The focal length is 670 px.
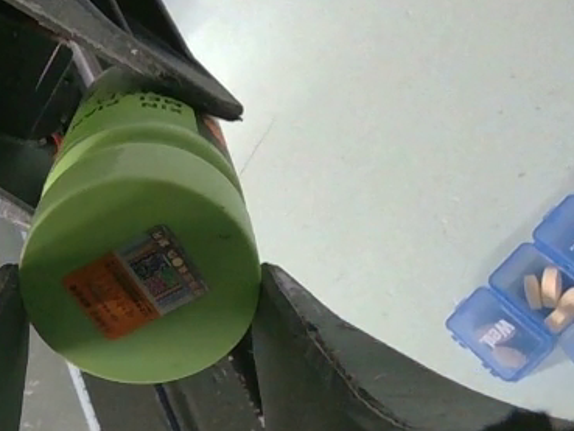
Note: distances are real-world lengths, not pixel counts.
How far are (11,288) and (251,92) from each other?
352 millimetres

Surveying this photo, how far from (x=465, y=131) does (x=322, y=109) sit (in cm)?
8.7

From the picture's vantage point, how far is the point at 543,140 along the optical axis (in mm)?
363

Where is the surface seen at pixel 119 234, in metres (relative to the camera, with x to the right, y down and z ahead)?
(-0.032, 0.004, 0.126)

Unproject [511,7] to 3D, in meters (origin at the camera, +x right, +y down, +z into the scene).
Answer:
(0.116, -0.111, 0.382)

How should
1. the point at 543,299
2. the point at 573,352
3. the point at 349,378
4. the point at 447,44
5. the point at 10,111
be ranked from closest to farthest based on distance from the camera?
the point at 349,378 < the point at 10,111 < the point at 573,352 < the point at 543,299 < the point at 447,44

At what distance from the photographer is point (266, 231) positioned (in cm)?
43.0

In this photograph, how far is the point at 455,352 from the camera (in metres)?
0.363

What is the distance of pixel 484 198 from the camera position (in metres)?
0.371

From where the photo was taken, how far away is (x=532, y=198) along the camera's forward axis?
360mm

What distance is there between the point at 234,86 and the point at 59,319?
0.377 m

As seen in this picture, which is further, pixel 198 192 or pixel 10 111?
pixel 10 111

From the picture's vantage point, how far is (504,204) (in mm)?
365

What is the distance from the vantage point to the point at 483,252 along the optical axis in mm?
366

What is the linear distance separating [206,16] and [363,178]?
181 mm

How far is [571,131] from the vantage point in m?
0.358

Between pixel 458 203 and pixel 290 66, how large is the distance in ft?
0.466

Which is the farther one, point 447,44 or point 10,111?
point 447,44

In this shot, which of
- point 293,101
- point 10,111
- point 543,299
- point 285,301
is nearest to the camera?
point 285,301

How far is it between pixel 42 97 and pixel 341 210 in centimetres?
21.9

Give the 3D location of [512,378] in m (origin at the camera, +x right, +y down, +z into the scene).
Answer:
(0.098, 0.073, 0.329)

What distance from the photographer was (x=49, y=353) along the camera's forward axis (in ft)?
0.287

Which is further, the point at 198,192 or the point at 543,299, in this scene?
the point at 543,299
